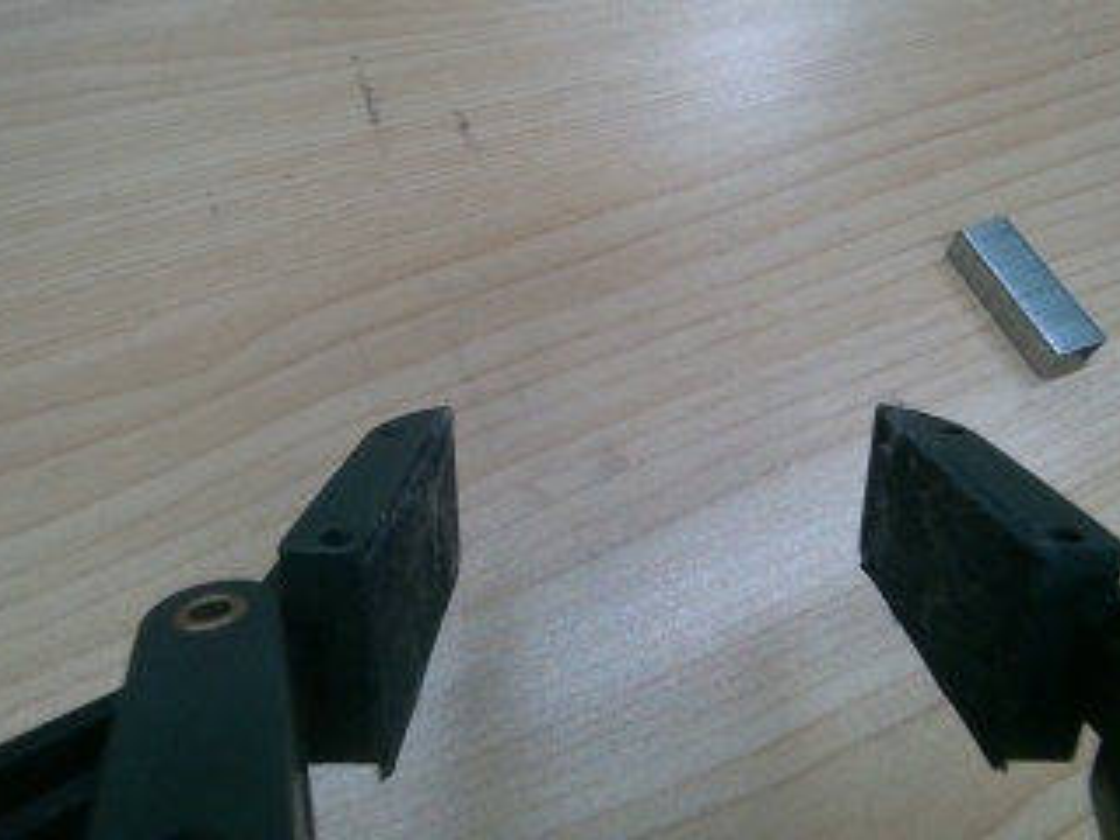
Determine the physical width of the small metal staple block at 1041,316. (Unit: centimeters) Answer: roughly 1.4 cm
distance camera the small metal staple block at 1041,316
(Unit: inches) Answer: roughly 6.1 in
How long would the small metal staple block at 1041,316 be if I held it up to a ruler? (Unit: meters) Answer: roughly 0.038 m
